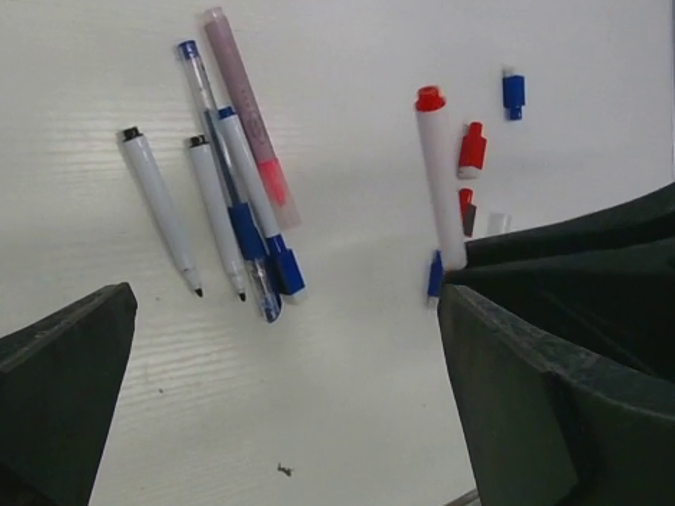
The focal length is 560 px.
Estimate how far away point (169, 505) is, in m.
0.276
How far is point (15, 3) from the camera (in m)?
0.231
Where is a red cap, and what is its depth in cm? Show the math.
Pixel: (473, 141)
Edges: (470, 165), (477, 121)
Span in the image = √((477 - 470)² + (165 - 121)²) = 45 px
Actual span ≈ 3.3 cm
Depth = focal length × actual span / span in the image = 560 × 3.3 / 45 = 41.1 cm
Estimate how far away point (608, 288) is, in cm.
18.3
